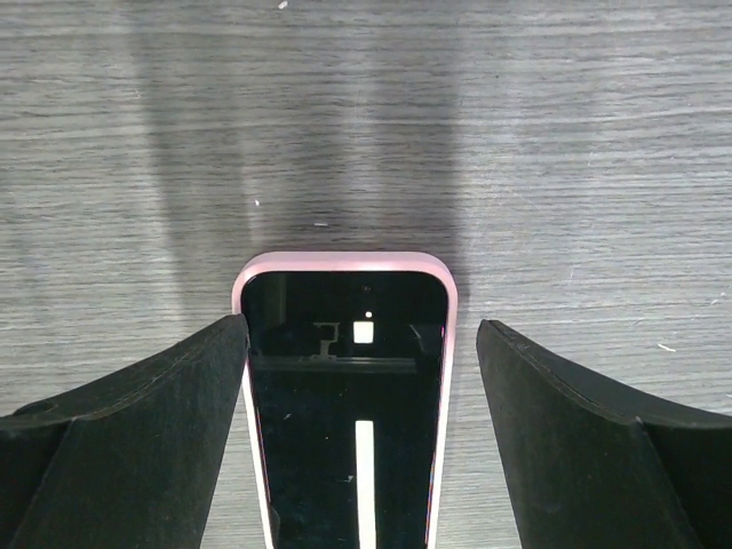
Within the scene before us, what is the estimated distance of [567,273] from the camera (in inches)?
6.34

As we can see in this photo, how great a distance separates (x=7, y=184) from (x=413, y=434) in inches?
6.49

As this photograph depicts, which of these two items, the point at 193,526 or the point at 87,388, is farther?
the point at 193,526

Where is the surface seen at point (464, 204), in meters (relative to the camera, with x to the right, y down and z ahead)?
(0.032, -0.023, 0.149)

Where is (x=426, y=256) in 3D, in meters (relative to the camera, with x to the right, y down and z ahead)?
(0.020, -0.006, 0.151)

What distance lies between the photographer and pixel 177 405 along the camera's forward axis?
0.096 meters

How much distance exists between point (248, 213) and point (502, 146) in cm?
8.5

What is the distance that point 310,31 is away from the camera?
12.7 centimetres

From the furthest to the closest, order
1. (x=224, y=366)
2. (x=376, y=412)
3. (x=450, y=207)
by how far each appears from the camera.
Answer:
(x=376, y=412), (x=450, y=207), (x=224, y=366)

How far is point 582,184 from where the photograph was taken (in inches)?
5.83

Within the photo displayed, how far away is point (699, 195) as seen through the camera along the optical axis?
151mm

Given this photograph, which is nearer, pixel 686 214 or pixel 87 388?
pixel 87 388

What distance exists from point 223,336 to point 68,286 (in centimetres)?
7.2

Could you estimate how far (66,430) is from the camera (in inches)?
2.41

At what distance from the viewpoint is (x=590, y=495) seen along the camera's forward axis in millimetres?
75

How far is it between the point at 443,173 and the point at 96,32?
4.27 inches

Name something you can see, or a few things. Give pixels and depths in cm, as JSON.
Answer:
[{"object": "phone", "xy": [343, 400], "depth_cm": 16.9}]

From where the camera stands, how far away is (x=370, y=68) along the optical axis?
0.131m
